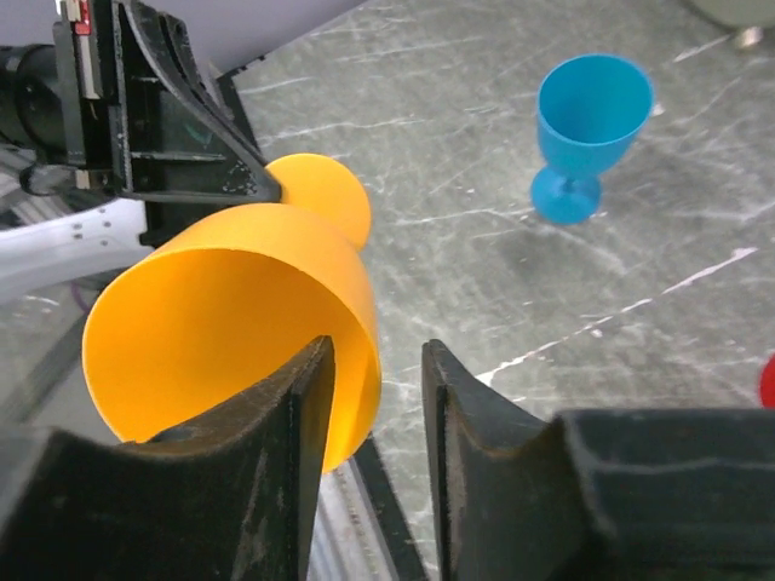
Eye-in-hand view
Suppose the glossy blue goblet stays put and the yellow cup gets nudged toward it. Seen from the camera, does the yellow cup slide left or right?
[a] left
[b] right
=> b
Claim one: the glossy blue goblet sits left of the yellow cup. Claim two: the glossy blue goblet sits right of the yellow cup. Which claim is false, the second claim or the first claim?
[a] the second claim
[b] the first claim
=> b
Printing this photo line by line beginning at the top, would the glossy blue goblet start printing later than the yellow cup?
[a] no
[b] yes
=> a
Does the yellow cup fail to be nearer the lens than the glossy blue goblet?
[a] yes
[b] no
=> b
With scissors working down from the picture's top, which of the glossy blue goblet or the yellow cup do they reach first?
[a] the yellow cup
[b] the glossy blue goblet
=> b
